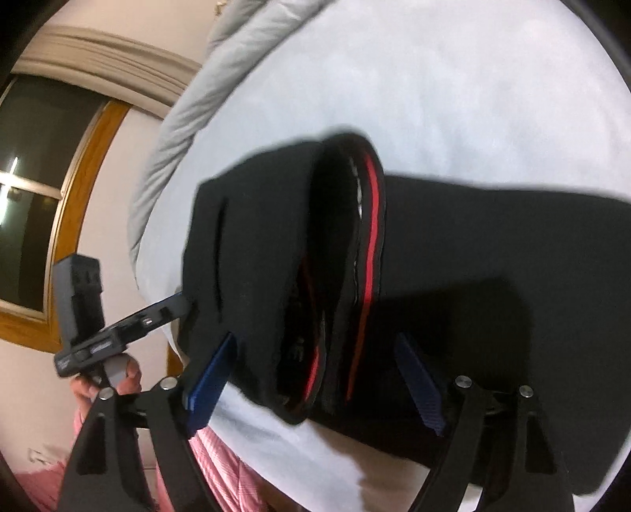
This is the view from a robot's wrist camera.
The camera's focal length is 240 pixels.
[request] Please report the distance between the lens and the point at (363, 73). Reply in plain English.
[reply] It's about 212 millimeters away.
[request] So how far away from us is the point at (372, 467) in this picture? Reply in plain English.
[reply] The depth is 126 millimeters.
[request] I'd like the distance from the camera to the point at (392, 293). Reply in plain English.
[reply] About 142 millimeters.
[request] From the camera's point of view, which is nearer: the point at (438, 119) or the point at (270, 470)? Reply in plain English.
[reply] It looks like the point at (438, 119) is nearer.
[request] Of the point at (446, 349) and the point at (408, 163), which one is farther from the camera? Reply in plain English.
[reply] It's the point at (408, 163).
